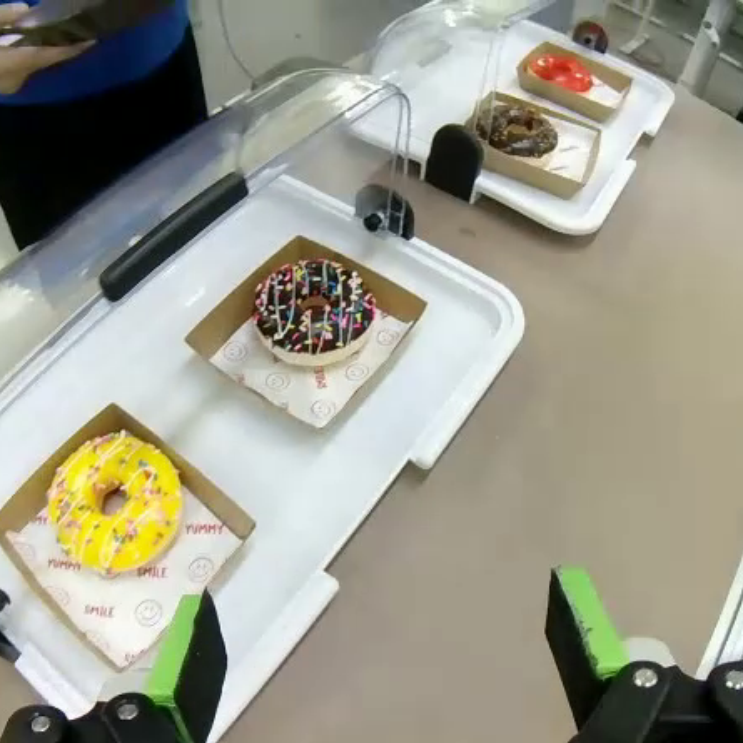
(1) In a top-to-bottom list of what's in the photo, would the sprinkled chocolate donut located at (316,309) be placed after the yellow sprinkled donut located at (112,543)?
Solution: no
(2) If the sprinkled chocolate donut located at (316,309) were stacked directly on top of the yellow sprinkled donut located at (112,543), which way would the sprinkled chocolate donut located at (316,309) have to shift sideways in the image: left or right?
Solution: left
(3) If the sprinkled chocolate donut located at (316,309) were nudged slightly to the right from the camera's view, would the sprinkled chocolate donut located at (316,309) and the yellow sprinkled donut located at (112,543) end up further apart or closer together?
Solution: further apart
